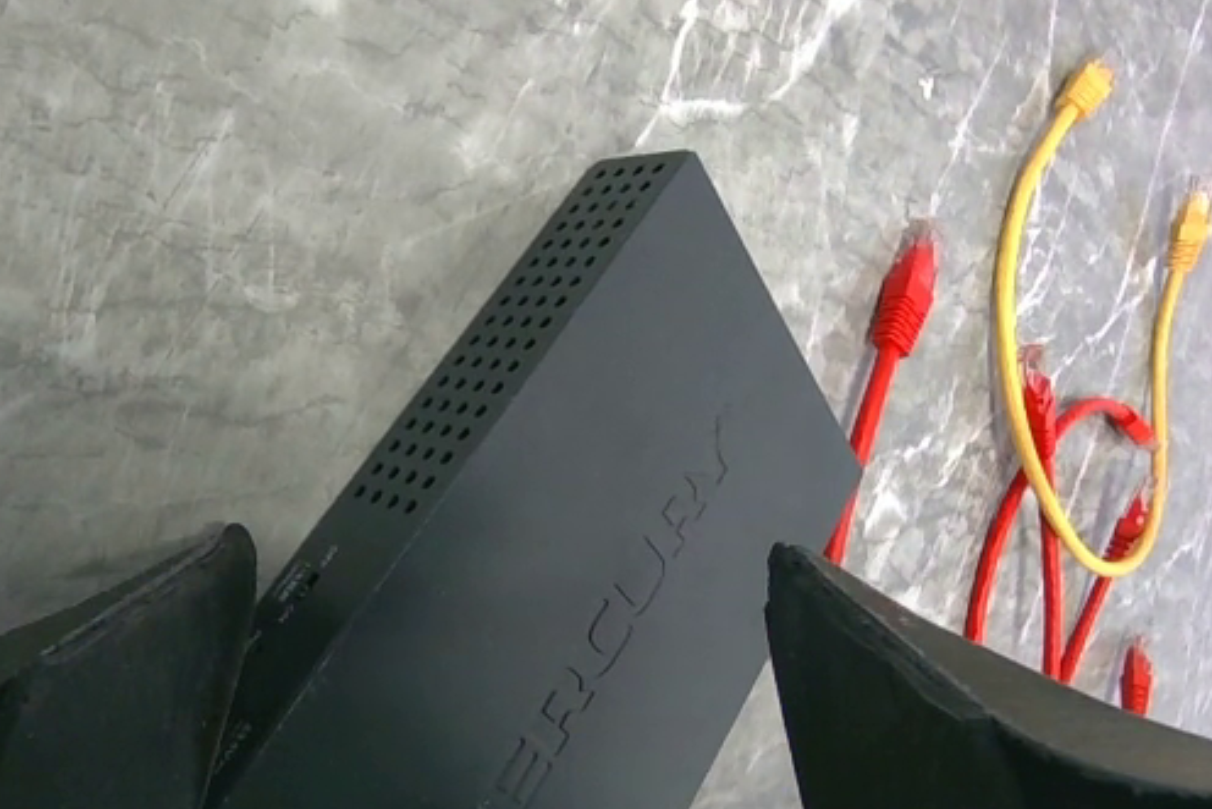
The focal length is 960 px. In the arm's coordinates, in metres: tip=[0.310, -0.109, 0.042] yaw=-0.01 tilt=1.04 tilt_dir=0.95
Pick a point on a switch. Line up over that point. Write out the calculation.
Switch: pixel (575, 663)
Spot straight below the gripper: (477, 553)
Gap right in the image ≈ 0.022 m
Gap up in the image ≈ -0.023 m
Image right, in the arm's axes = (cos(yaw), sin(yaw)) = (cos(-0.01), sin(-0.01)) = (1.000, -0.010)
Image up, in the arm's axes = (-sin(yaw), cos(yaw)) = (0.010, 1.000)
Move = gap right × image right + gap up × image up = 0.022 × (1.000, -0.010) + (-0.023) × (0.010, 1.000) = (0.022, -0.023) m
Goal = tip + move = (0.310, -0.109) + (0.022, -0.023) = (0.332, -0.132) m
Distance to move = √(0.022² + (-0.023)²) = 0.032 m
Lined up before moving (within 0.02 m)? 0.032 ≥ 0.02, so no
